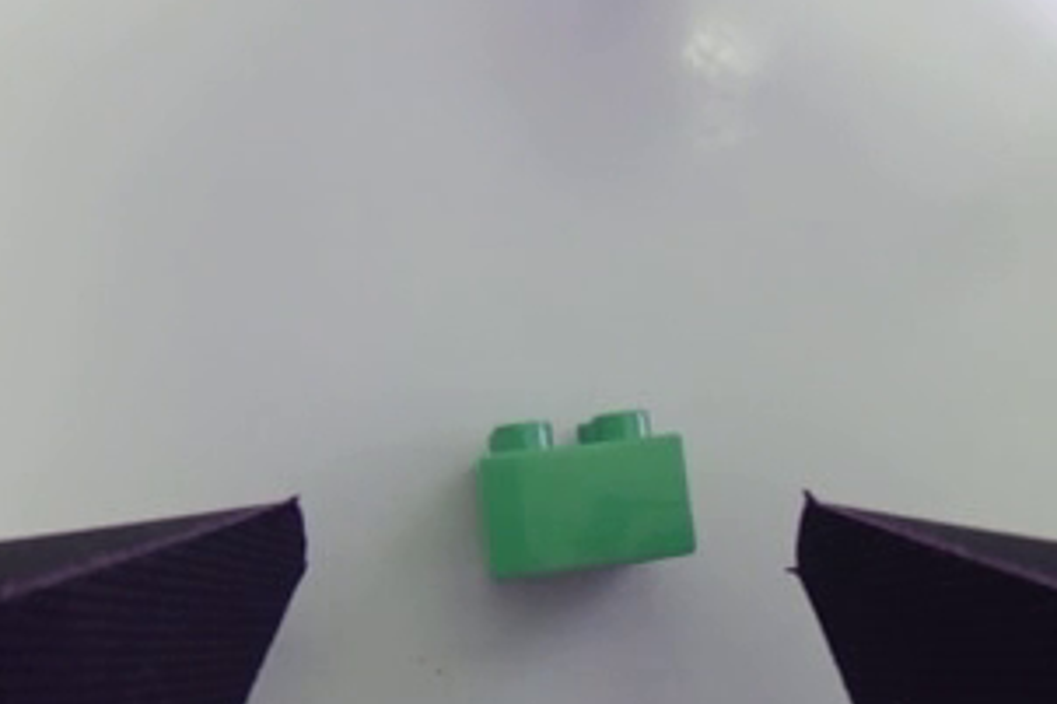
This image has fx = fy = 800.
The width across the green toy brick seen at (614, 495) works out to 2 centimeters.
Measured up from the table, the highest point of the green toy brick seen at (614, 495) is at 3 centimeters.
